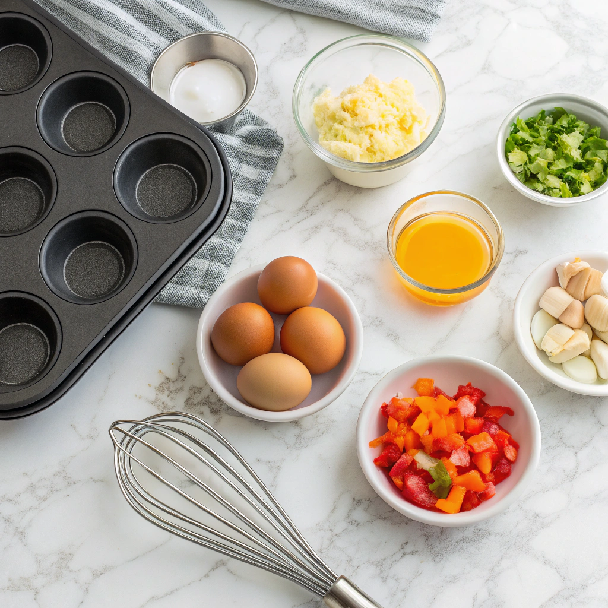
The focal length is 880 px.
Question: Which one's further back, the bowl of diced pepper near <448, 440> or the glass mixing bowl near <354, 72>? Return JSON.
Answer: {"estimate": "glass mixing bowl"}

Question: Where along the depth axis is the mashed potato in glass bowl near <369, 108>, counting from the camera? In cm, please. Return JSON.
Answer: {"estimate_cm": 65.9}

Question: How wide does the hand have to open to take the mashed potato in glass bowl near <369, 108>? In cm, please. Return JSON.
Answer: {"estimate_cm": 11.3}

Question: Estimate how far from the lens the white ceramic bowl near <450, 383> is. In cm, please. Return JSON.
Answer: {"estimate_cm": 64.6}

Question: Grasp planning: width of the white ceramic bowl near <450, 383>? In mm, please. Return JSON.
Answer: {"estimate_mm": 127}

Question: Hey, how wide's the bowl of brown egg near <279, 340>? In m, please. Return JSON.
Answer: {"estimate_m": 0.118}

